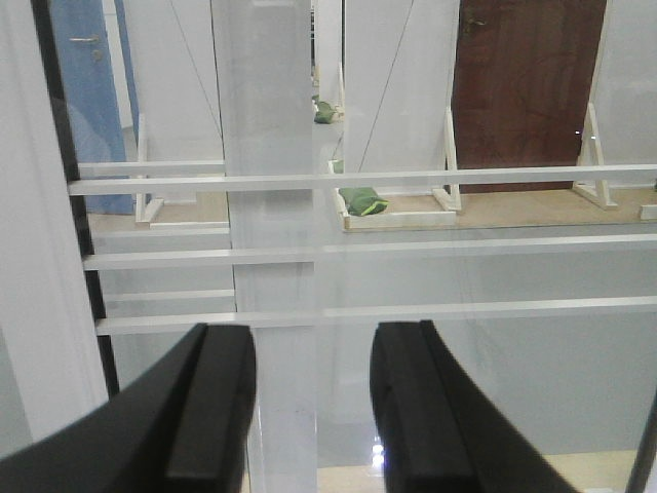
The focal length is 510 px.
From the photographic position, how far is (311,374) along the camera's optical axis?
0.496 m

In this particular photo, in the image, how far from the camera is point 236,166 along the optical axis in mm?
473

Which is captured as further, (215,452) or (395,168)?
(395,168)

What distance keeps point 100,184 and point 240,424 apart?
16.02 inches

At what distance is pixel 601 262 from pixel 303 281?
272 mm

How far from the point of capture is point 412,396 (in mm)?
88

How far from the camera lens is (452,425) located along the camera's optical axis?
8.0 centimetres

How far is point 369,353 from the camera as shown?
20.34 inches

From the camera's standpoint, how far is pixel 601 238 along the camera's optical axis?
1.532 ft

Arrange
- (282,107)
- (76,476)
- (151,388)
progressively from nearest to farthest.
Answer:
(76,476), (151,388), (282,107)

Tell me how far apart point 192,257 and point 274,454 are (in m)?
0.212

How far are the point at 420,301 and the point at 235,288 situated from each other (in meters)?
0.170

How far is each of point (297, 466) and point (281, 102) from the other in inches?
14.11

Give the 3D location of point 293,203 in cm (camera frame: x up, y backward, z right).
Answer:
(1.8, -45.5, -2.3)

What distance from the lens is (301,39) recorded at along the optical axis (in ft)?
1.397

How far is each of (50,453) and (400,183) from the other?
42.4cm

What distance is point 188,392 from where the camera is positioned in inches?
3.47

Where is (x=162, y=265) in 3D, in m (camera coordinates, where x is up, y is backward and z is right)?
(-0.039, -0.477, -0.146)

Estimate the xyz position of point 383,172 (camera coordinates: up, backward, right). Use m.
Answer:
(0.048, -0.472, 0.060)

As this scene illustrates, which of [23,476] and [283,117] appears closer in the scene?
[23,476]

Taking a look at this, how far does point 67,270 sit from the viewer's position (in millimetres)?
460

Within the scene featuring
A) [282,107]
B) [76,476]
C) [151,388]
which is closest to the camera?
[76,476]

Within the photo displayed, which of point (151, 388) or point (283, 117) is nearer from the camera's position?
point (151, 388)
